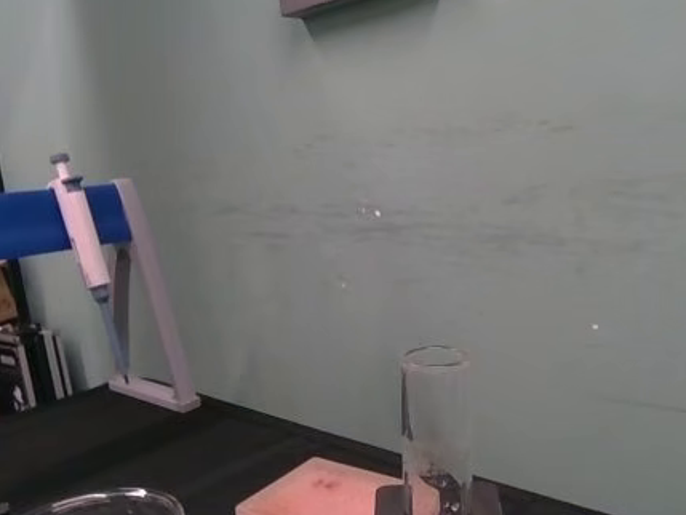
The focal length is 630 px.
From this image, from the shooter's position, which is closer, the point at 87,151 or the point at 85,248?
the point at 85,248

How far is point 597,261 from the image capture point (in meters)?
0.70

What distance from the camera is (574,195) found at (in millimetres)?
712

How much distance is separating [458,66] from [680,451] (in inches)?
20.88

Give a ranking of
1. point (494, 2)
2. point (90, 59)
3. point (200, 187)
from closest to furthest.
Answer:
point (494, 2)
point (200, 187)
point (90, 59)

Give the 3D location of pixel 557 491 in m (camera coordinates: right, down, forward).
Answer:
(0.282, 0.309, 0.795)

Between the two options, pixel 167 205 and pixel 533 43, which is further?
pixel 167 205

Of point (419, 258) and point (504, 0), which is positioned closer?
point (504, 0)

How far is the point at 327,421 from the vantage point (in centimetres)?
108.7

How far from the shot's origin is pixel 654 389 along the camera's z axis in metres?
0.68

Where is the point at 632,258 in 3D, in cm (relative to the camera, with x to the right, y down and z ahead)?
(32.3, 0.1, 67.7)

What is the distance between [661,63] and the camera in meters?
0.62

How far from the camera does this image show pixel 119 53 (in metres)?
1.31

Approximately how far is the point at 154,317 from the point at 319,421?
0.44 meters

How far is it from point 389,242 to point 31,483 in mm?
529

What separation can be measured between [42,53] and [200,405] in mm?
1123

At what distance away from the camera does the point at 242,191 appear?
1.12m

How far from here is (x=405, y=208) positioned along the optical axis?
88.4cm

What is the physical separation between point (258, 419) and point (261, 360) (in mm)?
486

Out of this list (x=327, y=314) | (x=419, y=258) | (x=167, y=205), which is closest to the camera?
(x=419, y=258)

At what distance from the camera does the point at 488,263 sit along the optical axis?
2.647 feet

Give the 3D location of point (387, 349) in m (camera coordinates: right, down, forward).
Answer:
(0.070, 0.141, 0.959)

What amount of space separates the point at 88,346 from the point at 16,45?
0.76 metres
